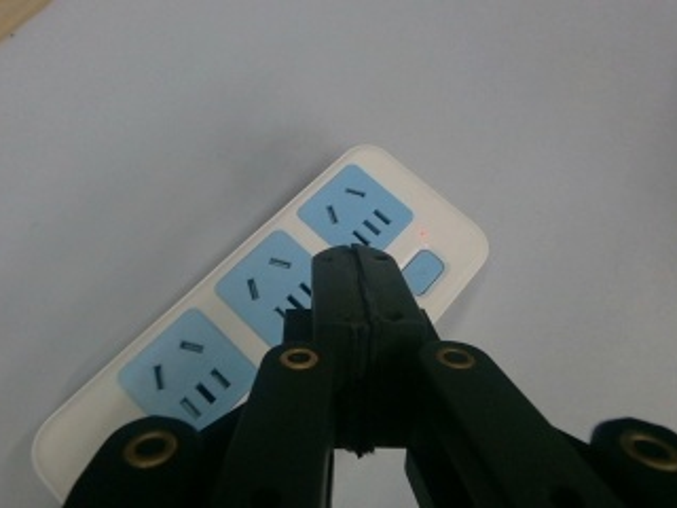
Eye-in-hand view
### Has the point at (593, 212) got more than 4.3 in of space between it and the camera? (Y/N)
Y

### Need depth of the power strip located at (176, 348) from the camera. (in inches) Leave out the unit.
5.8

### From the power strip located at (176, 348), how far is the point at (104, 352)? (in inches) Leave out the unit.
1.7

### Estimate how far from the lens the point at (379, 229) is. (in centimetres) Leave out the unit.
17.6

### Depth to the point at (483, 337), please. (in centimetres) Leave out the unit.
19.8

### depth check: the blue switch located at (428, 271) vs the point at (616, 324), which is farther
point at (616, 324)

